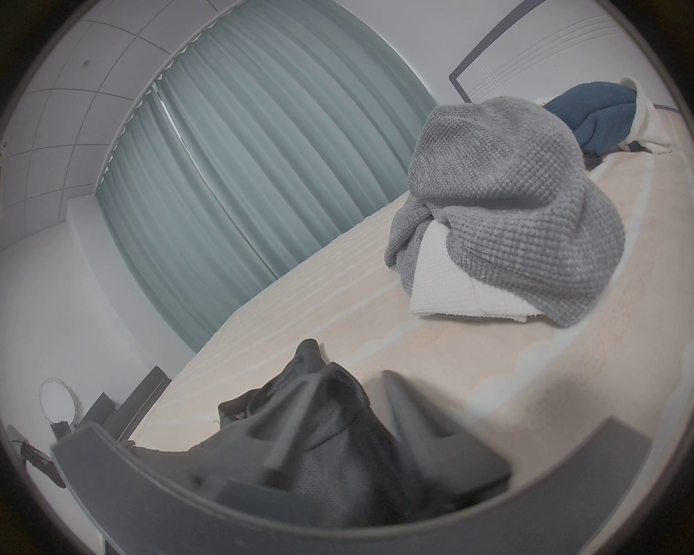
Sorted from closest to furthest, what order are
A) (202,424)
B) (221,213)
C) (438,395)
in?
(438,395) → (202,424) → (221,213)

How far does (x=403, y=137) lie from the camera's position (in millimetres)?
1072

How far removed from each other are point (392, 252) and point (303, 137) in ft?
4.082

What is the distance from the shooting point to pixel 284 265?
1.346m

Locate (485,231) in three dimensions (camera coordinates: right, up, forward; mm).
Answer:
(65, 22, 74)

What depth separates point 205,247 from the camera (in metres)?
1.322

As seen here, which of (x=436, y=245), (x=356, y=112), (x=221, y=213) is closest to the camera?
(x=436, y=245)

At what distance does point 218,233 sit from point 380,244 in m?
1.421

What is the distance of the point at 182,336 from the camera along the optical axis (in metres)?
1.750

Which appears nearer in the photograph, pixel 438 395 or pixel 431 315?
pixel 438 395

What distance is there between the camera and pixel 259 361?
258 mm

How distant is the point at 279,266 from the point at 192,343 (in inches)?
65.61

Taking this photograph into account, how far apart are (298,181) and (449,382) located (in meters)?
1.317

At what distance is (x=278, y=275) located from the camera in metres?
1.371

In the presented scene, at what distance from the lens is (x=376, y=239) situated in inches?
17.83

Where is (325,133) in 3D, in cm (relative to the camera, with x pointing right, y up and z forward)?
(-13.4, 93.9, 102.6)

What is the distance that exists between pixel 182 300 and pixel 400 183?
2.268 meters

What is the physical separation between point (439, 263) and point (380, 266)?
168 millimetres

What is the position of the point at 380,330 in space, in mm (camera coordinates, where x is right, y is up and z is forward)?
(30, -46, 160)

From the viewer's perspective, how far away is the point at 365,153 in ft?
3.571

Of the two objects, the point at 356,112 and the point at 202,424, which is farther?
the point at 356,112

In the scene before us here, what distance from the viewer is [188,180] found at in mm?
1104

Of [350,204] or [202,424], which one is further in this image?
[350,204]
